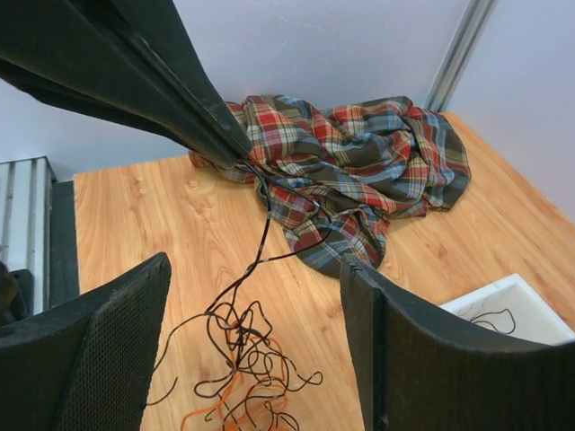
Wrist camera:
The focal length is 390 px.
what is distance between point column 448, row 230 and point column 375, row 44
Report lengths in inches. 12.9 inches
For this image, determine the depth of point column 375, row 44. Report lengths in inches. 25.4 inches
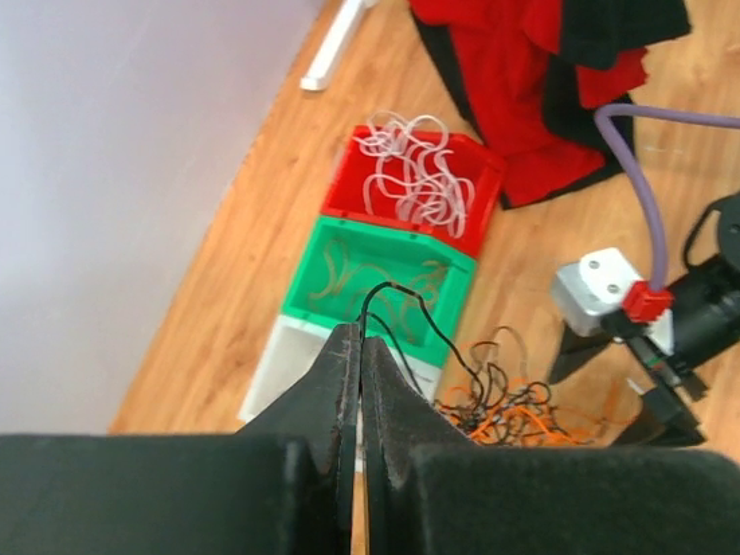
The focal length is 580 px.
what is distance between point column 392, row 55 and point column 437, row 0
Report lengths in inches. 3.6 inches
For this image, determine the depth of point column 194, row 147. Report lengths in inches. 30.3 inches
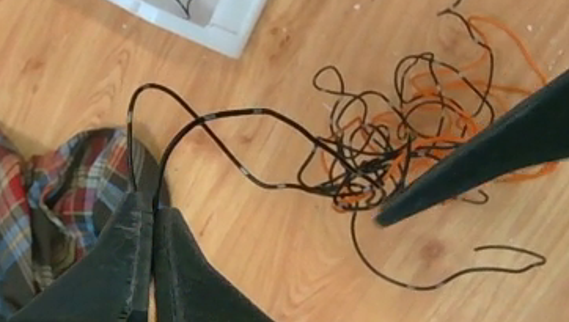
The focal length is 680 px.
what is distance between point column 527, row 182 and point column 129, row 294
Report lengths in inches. 14.4 inches
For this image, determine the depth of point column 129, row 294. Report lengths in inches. 3.6 inches
